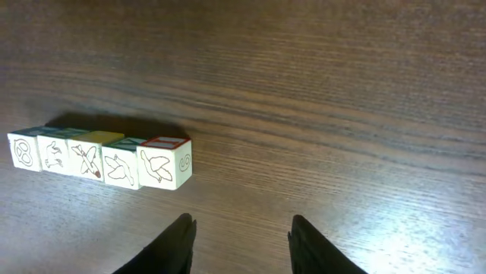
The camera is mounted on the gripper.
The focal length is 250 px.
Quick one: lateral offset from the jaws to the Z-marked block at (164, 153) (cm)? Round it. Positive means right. -5
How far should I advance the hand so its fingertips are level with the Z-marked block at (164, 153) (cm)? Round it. 8
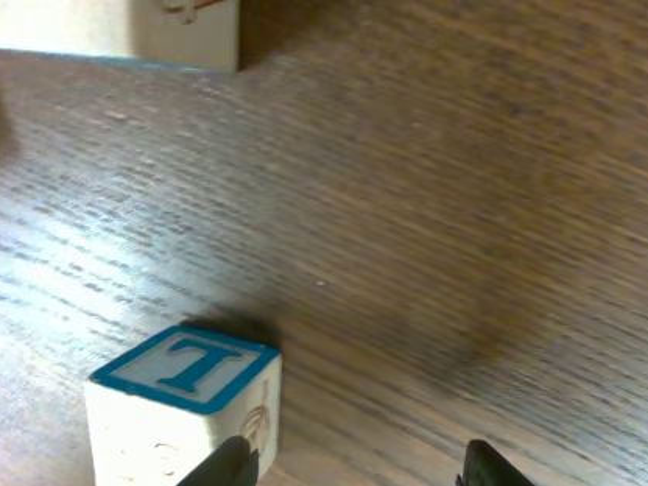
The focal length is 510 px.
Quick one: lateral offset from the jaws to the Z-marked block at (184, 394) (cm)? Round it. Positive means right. -3
